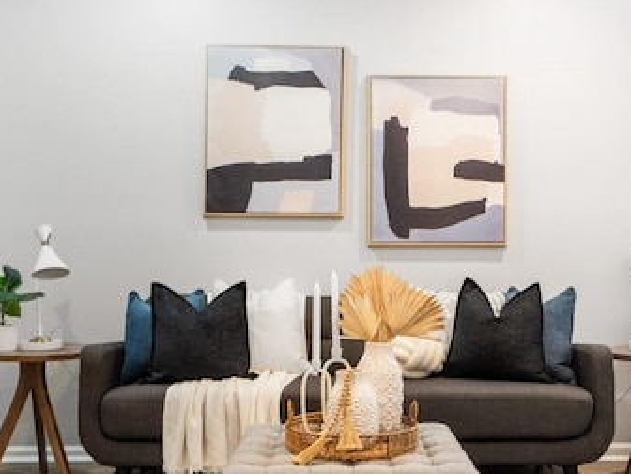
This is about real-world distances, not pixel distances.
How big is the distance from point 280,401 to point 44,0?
257cm

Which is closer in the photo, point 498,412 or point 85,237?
point 498,412

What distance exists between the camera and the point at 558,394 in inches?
142

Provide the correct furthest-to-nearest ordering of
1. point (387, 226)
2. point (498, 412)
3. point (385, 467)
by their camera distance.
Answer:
point (387, 226), point (498, 412), point (385, 467)

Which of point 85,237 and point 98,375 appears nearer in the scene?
point 98,375

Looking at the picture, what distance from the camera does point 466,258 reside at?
15.0 feet

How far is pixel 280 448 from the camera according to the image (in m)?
2.75

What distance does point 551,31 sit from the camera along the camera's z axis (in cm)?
461

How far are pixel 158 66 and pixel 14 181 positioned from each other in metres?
0.98

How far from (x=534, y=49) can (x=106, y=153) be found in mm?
2371

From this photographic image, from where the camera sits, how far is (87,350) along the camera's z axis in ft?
12.3

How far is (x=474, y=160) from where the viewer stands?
4.55m

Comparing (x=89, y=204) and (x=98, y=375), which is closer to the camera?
(x=98, y=375)

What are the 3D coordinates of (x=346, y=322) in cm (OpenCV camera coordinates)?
(10, 27, 269)

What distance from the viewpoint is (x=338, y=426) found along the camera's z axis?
2.59 metres

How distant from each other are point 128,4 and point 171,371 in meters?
2.06

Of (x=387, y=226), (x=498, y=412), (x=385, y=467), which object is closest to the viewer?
(x=385, y=467)

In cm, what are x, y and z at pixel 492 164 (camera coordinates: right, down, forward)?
(95, -39, 455)

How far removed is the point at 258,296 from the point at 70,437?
133 centimetres

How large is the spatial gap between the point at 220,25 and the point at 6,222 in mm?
1553

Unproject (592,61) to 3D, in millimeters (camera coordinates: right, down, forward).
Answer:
(1505, -954, 4597)

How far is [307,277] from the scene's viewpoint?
460cm

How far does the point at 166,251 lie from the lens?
4.63 metres
